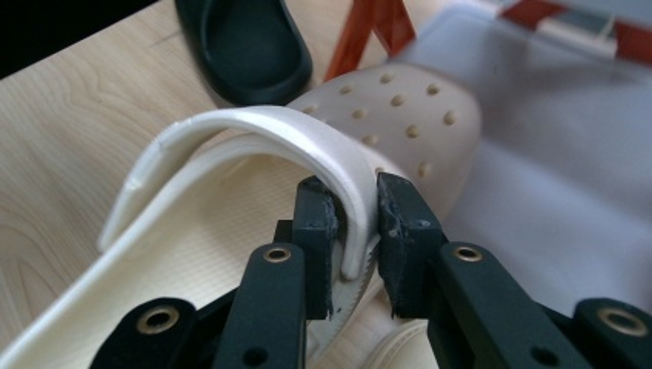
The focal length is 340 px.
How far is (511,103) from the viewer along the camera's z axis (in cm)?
26.5

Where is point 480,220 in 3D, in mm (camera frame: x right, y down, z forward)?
(99, 23, 213)

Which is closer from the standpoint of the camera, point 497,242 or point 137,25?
point 497,242

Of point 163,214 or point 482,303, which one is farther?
point 163,214

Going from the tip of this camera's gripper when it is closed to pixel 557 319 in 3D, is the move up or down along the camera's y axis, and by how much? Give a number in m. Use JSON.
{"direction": "down", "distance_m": 0.018}

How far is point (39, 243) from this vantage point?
0.228m

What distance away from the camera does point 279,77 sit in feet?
0.886

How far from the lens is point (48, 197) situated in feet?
0.817

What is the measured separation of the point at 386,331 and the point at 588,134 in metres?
0.207

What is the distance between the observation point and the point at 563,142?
242mm

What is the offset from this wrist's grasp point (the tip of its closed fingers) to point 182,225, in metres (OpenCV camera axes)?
(-0.070, 0.011, 0.031)

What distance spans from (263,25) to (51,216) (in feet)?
0.763

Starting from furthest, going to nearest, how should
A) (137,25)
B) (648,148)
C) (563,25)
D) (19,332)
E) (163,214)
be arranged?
(137,25), (563,25), (648,148), (19,332), (163,214)

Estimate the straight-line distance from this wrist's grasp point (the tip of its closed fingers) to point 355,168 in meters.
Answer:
0.018

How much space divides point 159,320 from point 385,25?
0.258 m

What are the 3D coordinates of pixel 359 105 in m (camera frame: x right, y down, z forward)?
(0.017, -0.041, 0.172)

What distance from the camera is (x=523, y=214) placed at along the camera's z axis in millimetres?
213

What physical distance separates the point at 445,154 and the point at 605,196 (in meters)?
0.133

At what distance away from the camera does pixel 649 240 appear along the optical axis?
0.646 feet

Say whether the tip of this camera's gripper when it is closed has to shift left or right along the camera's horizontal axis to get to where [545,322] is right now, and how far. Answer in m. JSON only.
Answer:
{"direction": "right", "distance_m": 0.026}

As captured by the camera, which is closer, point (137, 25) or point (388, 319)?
point (388, 319)

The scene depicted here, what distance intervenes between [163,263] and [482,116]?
9.49 inches

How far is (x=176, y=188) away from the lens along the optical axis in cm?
12.3

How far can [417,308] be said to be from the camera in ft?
0.260

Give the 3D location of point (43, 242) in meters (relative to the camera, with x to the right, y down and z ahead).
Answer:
(-0.194, 0.040, 0.229)

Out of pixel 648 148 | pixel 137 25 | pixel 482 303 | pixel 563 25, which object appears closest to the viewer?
pixel 482 303

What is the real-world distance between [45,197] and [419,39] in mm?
339
